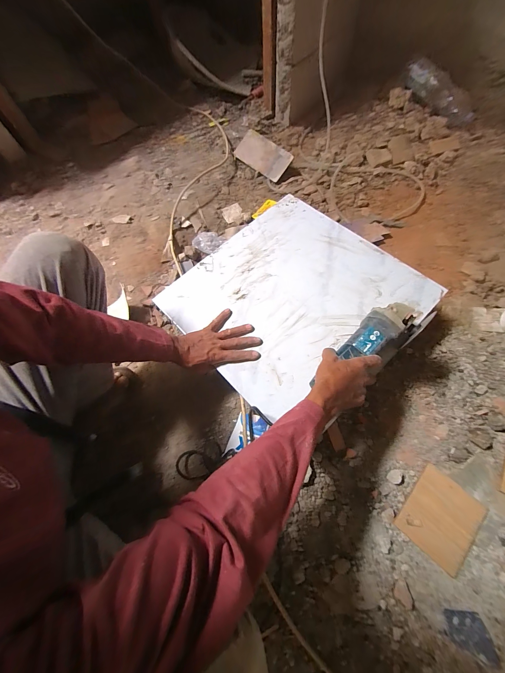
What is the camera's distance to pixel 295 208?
0.749 metres

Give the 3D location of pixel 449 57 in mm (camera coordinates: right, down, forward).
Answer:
(822, -1168, 1114)

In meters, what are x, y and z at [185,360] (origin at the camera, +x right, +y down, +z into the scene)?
(-0.137, 0.048, 0.545)

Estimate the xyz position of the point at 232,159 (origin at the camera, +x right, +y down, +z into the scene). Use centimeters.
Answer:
(-7.9, -69.3, 104.2)

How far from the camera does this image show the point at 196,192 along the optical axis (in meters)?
0.980

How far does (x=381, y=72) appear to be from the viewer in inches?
48.52

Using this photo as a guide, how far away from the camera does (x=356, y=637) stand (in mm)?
476

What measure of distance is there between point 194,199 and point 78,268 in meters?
0.659

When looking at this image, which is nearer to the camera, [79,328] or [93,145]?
[79,328]

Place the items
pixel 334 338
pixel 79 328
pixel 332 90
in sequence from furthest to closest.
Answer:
pixel 332 90
pixel 334 338
pixel 79 328

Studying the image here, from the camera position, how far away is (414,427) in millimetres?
615

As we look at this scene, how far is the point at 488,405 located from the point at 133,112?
6.445 feet

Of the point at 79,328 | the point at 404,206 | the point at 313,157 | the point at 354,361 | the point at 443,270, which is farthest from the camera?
the point at 313,157

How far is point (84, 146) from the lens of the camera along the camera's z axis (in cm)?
115.7

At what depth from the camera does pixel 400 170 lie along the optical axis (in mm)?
951

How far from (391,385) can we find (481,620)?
43.2 centimetres

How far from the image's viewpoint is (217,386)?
65.9 cm

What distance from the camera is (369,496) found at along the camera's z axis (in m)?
0.555

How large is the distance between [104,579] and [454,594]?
25.26 inches

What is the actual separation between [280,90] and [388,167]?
0.543 metres

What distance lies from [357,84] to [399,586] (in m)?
1.840

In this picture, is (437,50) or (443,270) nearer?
(443,270)

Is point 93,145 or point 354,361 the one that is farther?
point 93,145
